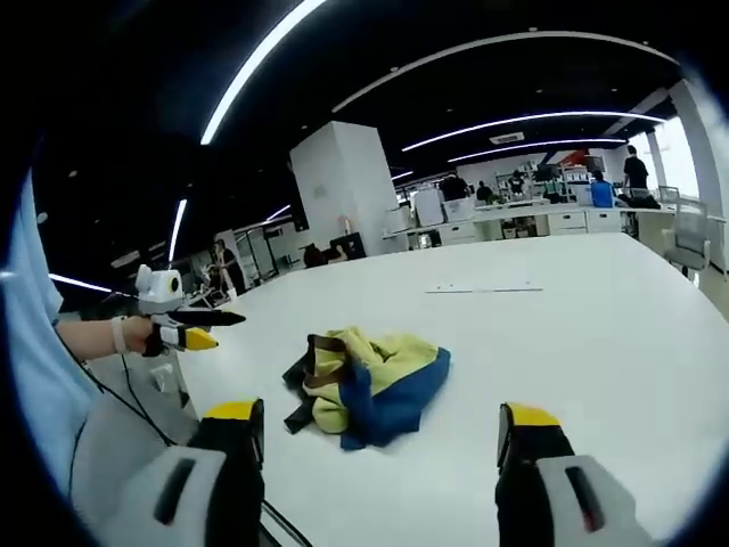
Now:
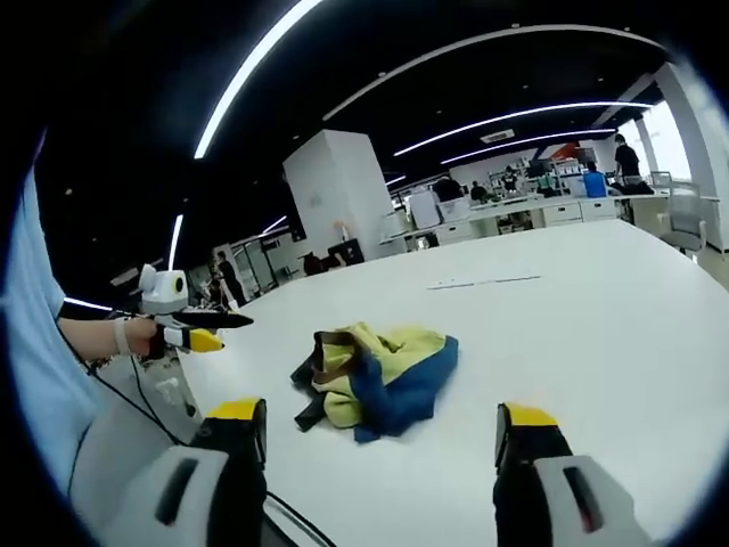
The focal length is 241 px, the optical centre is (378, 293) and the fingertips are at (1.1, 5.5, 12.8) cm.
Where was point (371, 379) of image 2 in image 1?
[359, 389]
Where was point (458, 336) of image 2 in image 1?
[450, 348]
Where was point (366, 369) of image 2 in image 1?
[355, 378]
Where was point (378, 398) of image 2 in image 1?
[366, 408]
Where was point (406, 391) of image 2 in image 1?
[393, 403]
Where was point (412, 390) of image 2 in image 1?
[400, 402]
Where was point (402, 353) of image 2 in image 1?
[393, 363]
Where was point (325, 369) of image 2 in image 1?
[316, 374]
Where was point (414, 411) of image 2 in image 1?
[400, 424]
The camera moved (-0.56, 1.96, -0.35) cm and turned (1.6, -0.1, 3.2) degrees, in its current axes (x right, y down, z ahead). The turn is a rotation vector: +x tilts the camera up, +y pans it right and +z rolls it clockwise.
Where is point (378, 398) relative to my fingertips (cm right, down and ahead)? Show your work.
In image 1: (366, 408)
Lens distortion: too large to triangulate
Depth by eye ≈ 23.0 cm
Right of the camera ≈ 0.1 cm
Down from the camera ≈ 10.7 cm
Offset = (right, down, depth) - fingertips = (0.1, 10.7, 23.0) - (1.1, 5.5, 12.8) = (-1.0, 5.2, 10.2) cm
If I closed now, would that point be between the fingertips? no
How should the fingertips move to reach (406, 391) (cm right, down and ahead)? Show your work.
In image 1: (393, 403)
Lens distortion: too large to triangulate
Depth by eye ≈ 24.4 cm
Right of the camera ≈ 3.0 cm
Down from the camera ≈ 10.6 cm
Offset = (right, down, depth) - fingertips = (3.0, 10.6, 24.4) - (1.1, 5.5, 12.8) = (1.9, 5.1, 11.6) cm
If I closed now, would that point be between the fingertips? no
